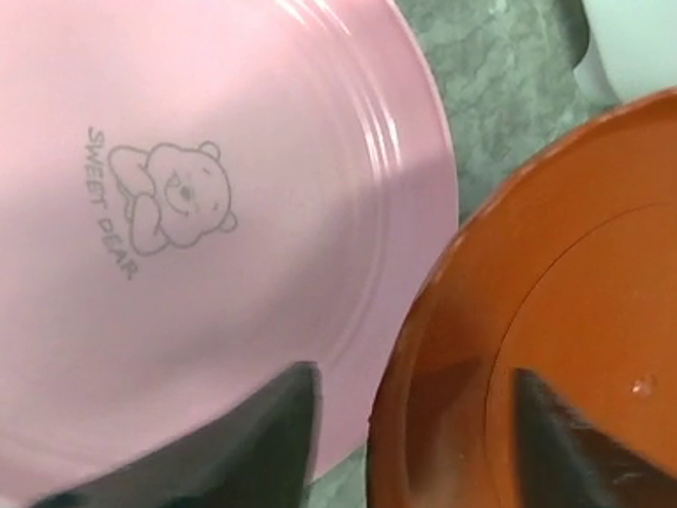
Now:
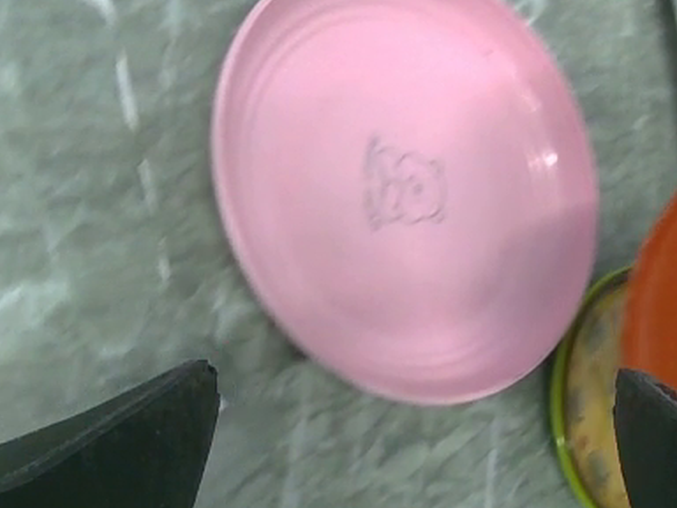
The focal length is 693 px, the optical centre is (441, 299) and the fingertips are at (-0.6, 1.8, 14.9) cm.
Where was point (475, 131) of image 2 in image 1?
[259, 80]
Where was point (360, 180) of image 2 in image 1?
[88, 205]
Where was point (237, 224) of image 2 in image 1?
out of view
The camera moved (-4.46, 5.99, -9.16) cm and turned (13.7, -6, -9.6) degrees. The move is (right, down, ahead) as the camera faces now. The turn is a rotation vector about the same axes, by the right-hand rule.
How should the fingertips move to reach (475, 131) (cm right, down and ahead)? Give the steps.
Match in image 1: (259, 80)
Lens distortion: small
Corrected for the turn = (259, 80) rotated by (-13.7, 6, 9.6) degrees = (364, 235)
Shift in x = 364 - 475 = -111 px
Pixels from centre = 364 - 441 = -77 px
Depth = (focal length * move right - pixels from centre * move ahead) / shift = (693 * (-4.46) - (-77) * (-9.16)) / (-111) = (-3090.78 - 705.32) / (-111) = -3796.1 / (-111) = 34.2 cm
Right of the camera = (x - centre x) * depth / focal length = (475 - 441) * 34.2 / 693 = 1.7 cm
Down from the camera = (y - centre y) * depth / focal length = (131 - 299) * 34.2 / 693 = -8.3 cm
From the fingertips = (right, down, depth) - fingertips = (1.7, -8.3, 34.2) - (-0.6, 1.8, 14.9) = (2.3, -10.1, 19.3) cm
Is that point where the fingertips would close? no
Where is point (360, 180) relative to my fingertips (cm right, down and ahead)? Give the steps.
Match in image 1: (88, 205)
Lens distortion: small
Corrected for the turn = (88, 205) rotated by (-13.7, 6, 9.6) degrees = (184, 323)
Shift in x = 184 - 360 = -176 px
Pixels from centre = 184 - 441 = -257 px
Depth = (focal length * move right - pixels from centre * move ahead) / shift = (693 * (-4.46) - (-257) * (-9.16)) / (-176) = (-3090.78 - 2354.12) / (-176) = -5444.9 / (-176) = 30.9 cm
Right of the camera = (x - centre x) * depth / focal length = (360 - 441) * 30.9 / 693 = -3.6 cm
Down from the camera = (y - centre y) * depth / focal length = (180 - 299) * 30.9 / 693 = -5.3 cm
From the fingertips = (right, down, depth) - fingertips = (-3.6, -5.3, 30.9) - (-0.6, 1.8, 14.9) = (-3.0, -7.1, 16.0) cm
Is that point where the fingertips would close? no
